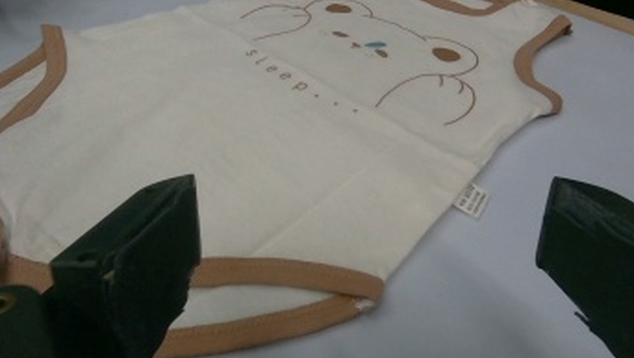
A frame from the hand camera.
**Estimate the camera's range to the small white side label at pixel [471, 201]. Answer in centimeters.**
Its depth is about 19.3 cm.

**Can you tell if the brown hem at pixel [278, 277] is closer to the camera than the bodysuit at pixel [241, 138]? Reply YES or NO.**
YES

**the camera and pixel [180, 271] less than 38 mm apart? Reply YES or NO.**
NO

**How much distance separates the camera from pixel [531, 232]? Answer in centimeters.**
Estimated at 18.0 cm.

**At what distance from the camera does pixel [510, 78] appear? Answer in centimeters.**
About 27.5 cm.

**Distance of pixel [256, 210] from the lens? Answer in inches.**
Depth: 7.3 in.

